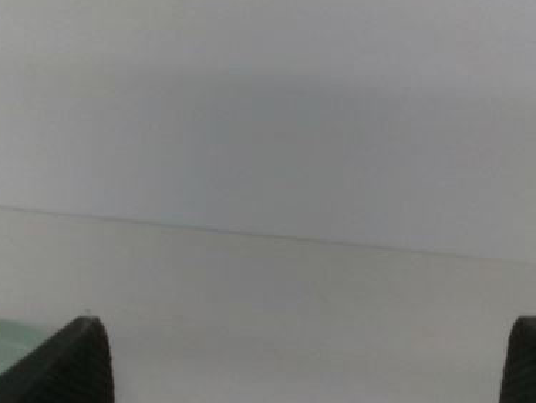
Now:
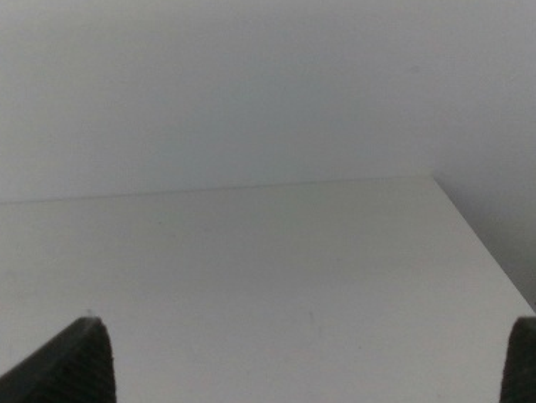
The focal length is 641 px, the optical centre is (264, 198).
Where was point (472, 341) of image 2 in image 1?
out of view
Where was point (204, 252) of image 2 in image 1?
[353, 338]
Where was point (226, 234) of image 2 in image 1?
[377, 318]
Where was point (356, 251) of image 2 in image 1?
hidden
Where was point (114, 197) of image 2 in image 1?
[271, 246]
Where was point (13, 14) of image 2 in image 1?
[210, 74]
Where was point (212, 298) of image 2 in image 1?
[359, 401]
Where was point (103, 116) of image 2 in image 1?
[274, 174]
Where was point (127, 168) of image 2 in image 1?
[288, 223]
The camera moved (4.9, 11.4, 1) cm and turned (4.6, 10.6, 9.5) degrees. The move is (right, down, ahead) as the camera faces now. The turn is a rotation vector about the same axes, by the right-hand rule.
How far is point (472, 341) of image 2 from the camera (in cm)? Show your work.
Match in image 1: out of view, so can't triangulate
Depth by eye ~ 42.0 cm
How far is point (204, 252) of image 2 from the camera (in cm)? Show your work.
Match in image 1: (353, 338)
Lens distortion: small
With the camera's turn undone = (353, 338) rotated by (-4.6, -10.6, -9.5) degrees = (261, 384)
Parallax in y = 384 - 252 = 132 px
Pixels from centre = 384 - 198 = 186 px
Depth = (focal length * move down - pixels from centre * move ahead) / parallax = (641 * 11.4 - 186 * 1) / 132 = (7307.4 - 186) / 132 = 7121.4 / 132 = 53.9 cm
